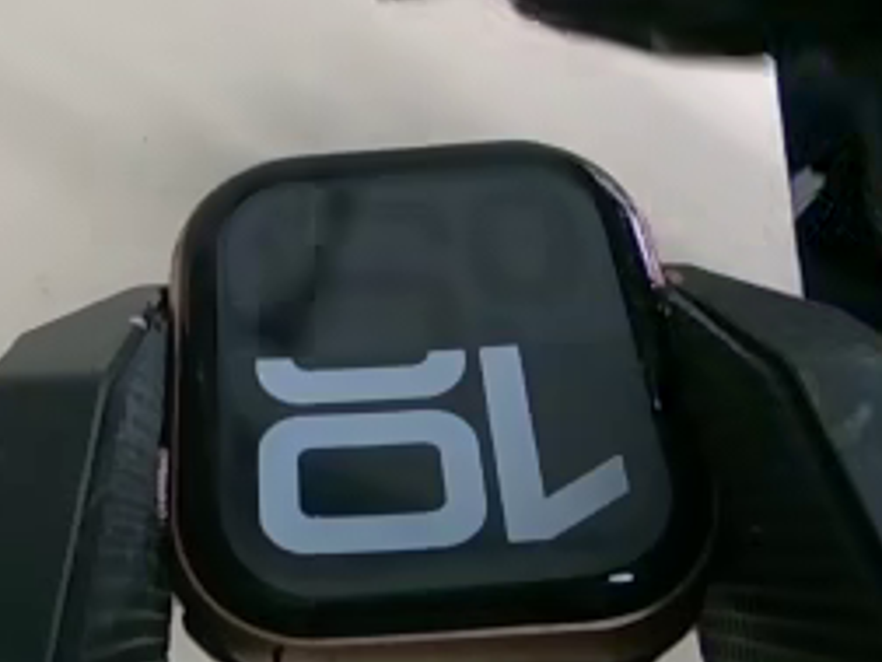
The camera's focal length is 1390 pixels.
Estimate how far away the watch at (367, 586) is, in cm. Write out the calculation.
Actual size ≈ 3.2 cm
Opposite edges: (176, 586), (698, 586)
Size in pixels = 698 − 176 = 522 px
Depth = focal length × actual size ÷ size in pixels = 1390 × 3.2 ÷ 522 = 8.5 cm
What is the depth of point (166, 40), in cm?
32.2
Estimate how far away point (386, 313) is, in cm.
9.6
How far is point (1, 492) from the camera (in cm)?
7.1
